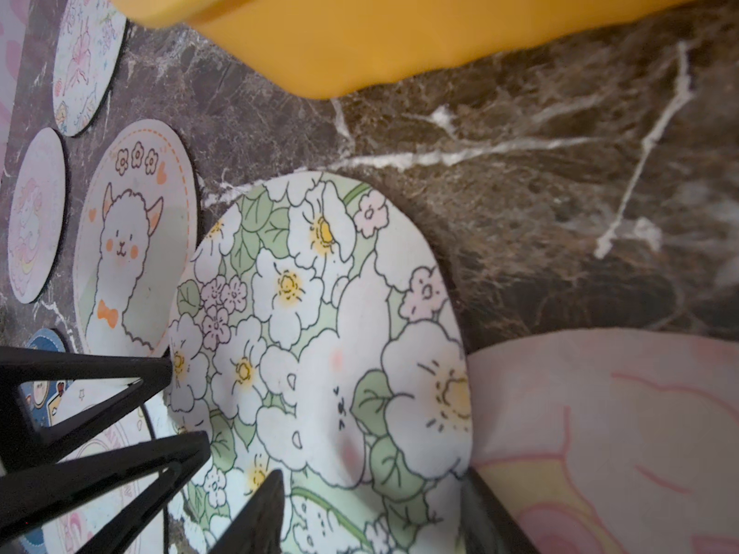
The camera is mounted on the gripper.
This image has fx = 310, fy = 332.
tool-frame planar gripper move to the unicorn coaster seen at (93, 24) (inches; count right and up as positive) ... -10.4, 6.1
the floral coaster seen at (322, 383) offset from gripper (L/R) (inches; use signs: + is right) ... -1.0
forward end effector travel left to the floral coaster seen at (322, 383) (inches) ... 1.3
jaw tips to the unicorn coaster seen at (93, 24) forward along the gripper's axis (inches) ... 11.5
